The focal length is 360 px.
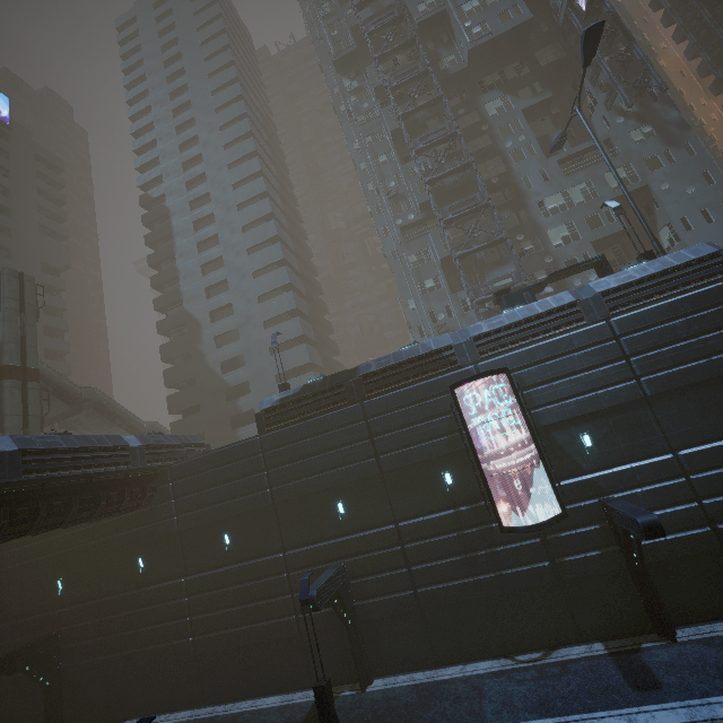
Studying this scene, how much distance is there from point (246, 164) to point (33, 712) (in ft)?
159

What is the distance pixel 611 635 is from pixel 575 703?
3904 millimetres

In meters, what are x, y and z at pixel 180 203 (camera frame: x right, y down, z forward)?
(-22.13, -19.24, 44.12)

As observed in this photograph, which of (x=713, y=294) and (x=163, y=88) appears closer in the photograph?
(x=713, y=294)

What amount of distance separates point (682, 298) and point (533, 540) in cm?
1215

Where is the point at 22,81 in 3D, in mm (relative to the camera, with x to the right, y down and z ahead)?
(-74245, -61150, 79062)

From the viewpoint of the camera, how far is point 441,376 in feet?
58.0

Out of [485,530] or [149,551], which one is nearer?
[485,530]

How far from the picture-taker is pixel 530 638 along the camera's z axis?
14867 mm

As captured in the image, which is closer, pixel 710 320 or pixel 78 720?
pixel 710 320

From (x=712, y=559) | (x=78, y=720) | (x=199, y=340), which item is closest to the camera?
(x=712, y=559)

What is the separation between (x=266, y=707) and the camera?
1633cm

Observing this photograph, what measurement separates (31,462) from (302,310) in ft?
86.7

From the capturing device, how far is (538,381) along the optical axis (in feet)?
53.9

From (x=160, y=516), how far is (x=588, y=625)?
21.3m

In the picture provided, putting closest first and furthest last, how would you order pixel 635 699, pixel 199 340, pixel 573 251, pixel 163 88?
pixel 635 699, pixel 573 251, pixel 199 340, pixel 163 88

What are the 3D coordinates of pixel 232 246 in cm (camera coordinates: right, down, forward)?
(-1456, -1291, 4069)

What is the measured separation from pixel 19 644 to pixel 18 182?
175 ft

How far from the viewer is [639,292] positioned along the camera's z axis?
16500mm

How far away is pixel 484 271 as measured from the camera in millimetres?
30969

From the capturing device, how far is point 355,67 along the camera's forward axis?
40875mm

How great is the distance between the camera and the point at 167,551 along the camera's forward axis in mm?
20125

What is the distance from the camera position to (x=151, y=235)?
146ft
